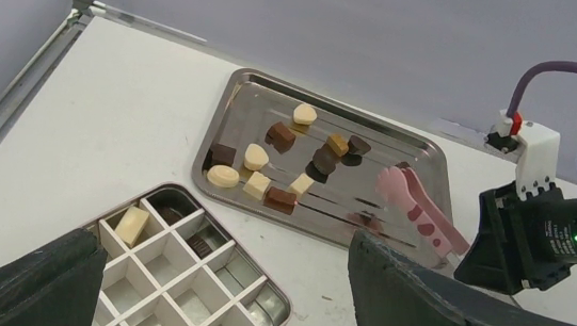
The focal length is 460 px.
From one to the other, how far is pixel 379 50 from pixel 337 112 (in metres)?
0.113

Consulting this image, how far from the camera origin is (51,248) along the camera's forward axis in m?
0.113

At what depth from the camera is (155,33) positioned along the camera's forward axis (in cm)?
71.1

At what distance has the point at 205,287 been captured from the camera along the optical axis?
418 millimetres

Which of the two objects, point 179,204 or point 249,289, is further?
point 179,204

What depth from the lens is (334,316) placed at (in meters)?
0.491

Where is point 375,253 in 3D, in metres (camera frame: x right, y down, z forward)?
(0.022, 0.024, 0.122)

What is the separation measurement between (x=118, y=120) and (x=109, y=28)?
0.625 ft

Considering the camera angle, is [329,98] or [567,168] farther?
[567,168]

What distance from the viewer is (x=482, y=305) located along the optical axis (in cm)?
8.9

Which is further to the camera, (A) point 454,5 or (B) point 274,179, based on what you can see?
(A) point 454,5

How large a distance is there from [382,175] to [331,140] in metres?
0.111

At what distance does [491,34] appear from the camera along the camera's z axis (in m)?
0.704

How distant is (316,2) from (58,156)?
42.1cm

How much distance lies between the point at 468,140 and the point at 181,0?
520 millimetres

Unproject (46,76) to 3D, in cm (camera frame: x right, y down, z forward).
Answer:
(-31.8, -11.5, 57.7)

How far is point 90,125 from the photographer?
0.540m

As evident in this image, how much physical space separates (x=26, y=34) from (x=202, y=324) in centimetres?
46.1

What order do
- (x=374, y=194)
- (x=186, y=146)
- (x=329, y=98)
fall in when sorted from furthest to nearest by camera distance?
1. (x=329, y=98)
2. (x=374, y=194)
3. (x=186, y=146)

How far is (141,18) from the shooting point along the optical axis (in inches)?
28.29

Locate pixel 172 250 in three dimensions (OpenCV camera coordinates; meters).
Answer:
(-0.112, 0.084, 0.430)

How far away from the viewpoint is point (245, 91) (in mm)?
687

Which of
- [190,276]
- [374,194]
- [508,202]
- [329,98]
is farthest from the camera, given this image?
[329,98]
